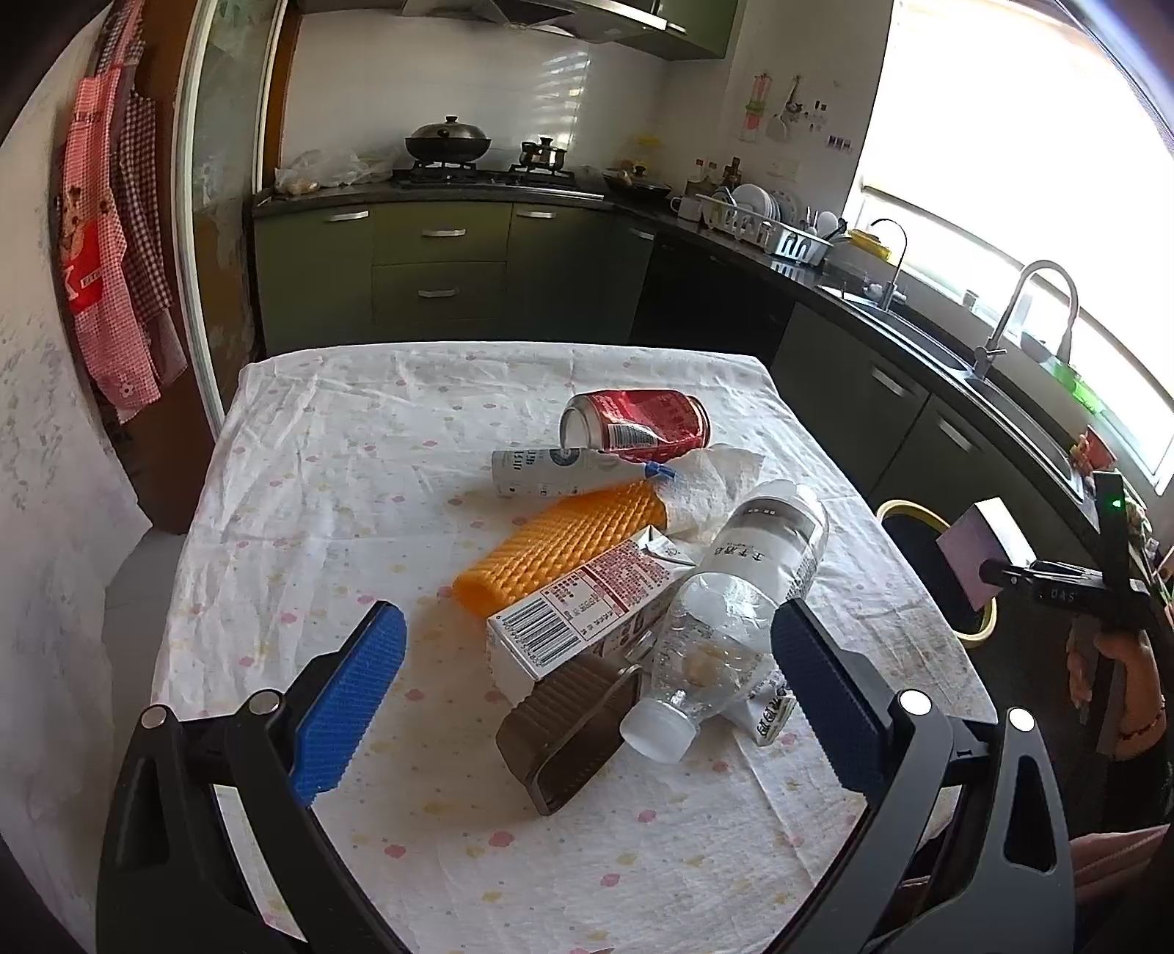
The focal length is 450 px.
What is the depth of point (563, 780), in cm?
16.0
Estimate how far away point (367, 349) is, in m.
0.400
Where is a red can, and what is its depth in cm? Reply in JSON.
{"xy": [638, 420], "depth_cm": 33.1}
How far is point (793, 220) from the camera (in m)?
1.349
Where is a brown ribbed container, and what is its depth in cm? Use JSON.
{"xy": [569, 730], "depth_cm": 14.6}
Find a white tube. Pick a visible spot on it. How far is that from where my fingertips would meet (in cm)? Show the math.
Where the fingertips would meet: at (581, 602), depth ≈ 13.1 cm
White tube: at (557, 472), depth ≈ 30.1 cm
Forward = object depth - fingertip depth = 30.1 - 13.1 = 17.0 cm
Right of the fingertips ≈ -1.6 cm
Down from the fingertips ≈ -4.3 cm
Distance = √(forward² + right² + down²) = √(17.0² + (-1.6)² + (-4.3)²) = 17.6 cm
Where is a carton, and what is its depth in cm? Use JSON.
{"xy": [587, 613], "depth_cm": 20.2}
